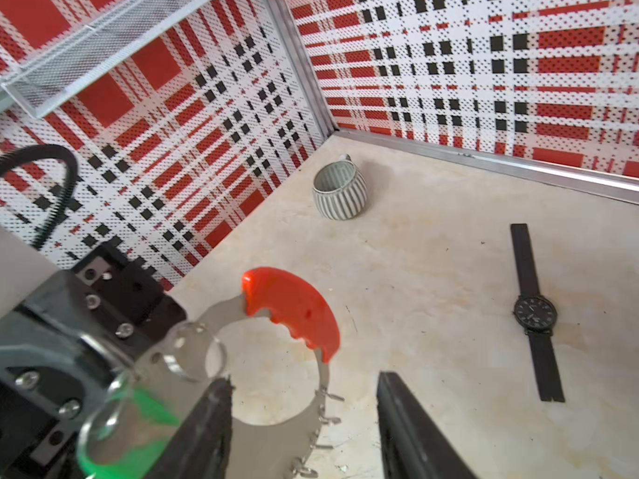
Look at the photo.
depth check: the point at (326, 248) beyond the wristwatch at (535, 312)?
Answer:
Yes
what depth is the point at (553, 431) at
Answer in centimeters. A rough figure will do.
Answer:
32 cm
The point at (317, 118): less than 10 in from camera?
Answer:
No
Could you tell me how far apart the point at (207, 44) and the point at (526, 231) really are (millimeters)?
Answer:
658 mm
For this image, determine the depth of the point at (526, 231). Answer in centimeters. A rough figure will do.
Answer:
45 cm
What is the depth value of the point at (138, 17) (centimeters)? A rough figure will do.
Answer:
50 cm
